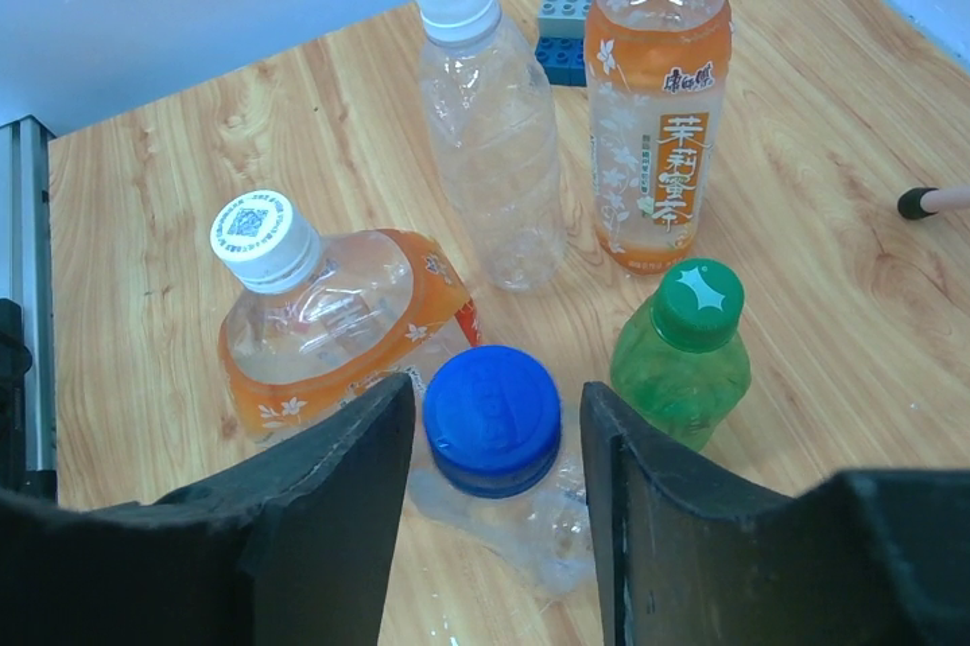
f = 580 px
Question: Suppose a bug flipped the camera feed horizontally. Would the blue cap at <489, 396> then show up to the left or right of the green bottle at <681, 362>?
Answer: Right.

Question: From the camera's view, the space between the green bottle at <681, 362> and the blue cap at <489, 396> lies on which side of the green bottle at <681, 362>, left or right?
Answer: Left.

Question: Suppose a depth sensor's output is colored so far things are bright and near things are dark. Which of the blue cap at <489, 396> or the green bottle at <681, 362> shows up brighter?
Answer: The green bottle.

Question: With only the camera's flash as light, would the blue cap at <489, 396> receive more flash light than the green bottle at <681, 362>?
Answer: Yes.

